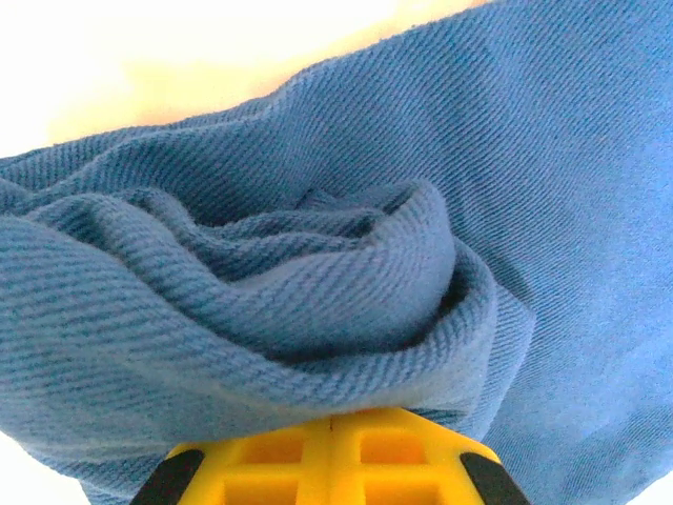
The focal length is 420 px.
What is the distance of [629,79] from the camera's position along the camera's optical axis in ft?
0.39

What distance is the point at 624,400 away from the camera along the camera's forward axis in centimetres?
17.0

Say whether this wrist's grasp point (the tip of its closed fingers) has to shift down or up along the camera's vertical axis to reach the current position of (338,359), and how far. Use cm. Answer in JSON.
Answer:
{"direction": "up", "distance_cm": 1.7}

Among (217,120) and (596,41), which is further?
(596,41)

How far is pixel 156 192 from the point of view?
0.278ft

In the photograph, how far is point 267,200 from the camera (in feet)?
0.31

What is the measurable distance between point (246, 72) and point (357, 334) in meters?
0.06

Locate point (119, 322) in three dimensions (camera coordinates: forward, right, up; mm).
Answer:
(61, -31, -10)

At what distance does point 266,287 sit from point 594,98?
0.367 feet

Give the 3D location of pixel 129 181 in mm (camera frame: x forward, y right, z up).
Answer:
(85, -41, 15)

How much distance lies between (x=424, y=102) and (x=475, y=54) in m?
0.02

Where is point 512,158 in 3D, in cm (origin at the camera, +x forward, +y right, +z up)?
(11.2, 5.0, 2.7)

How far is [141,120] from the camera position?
0.09 m

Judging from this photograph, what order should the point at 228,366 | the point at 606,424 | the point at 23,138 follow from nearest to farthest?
the point at 228,366 < the point at 23,138 < the point at 606,424

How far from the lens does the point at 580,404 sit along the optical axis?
16.0cm

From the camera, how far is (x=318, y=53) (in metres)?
0.10

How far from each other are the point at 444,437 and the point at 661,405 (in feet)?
0.55

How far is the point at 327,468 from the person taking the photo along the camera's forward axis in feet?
0.20

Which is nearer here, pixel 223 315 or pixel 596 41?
pixel 223 315

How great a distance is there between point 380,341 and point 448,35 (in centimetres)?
7.8

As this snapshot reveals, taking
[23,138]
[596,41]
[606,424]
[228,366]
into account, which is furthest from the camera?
[606,424]

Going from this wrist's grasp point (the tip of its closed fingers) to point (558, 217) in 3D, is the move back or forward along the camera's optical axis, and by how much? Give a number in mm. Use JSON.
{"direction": "forward", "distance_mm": 28}

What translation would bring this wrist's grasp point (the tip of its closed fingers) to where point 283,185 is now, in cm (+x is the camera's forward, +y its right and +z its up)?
(0.2, -1.2, 5.1)

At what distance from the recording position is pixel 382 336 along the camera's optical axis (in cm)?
7.1

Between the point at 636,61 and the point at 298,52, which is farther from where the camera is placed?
the point at 636,61

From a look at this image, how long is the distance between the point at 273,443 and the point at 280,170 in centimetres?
5.7

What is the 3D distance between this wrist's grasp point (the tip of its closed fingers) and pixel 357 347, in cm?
3.0
